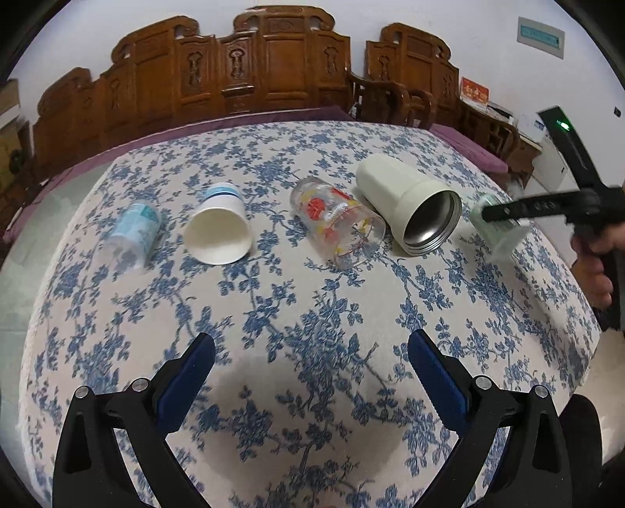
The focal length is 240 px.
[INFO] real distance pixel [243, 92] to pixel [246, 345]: 1234 mm
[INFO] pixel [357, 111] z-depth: 964 mm
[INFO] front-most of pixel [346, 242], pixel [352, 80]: pixel [346, 242]
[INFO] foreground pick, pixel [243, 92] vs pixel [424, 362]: pixel [424, 362]
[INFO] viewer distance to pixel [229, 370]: 177 mm
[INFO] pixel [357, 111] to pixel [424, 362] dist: 1181 mm
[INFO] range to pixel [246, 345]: 193 mm
